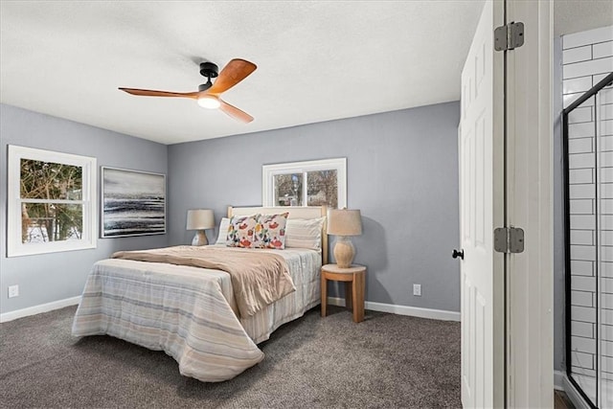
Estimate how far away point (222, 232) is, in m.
4.281
